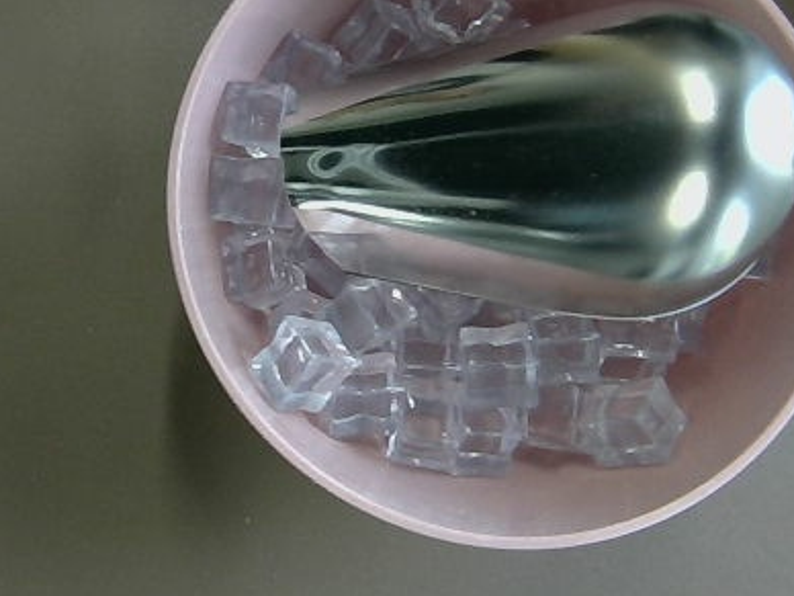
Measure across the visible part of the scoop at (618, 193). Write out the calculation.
True size ≈ 8.4 cm
Opposite edges: (579, 34), (649, 314)
Size in pixels = √((649 - 579)² + (314 - 34)²) = 289 px
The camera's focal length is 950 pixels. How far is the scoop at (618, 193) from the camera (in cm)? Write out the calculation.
Depth = focal length · true size / size in pixels = 950 · 8.4 / 289 = 27.6 cm
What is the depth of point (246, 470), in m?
0.36
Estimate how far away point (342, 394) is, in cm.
30.6
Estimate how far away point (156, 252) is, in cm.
36.7
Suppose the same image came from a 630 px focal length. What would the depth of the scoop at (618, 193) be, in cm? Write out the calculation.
Depth = focal length · true size / size in pixels = 630 · 8.4 / 289 = 18.3 cm
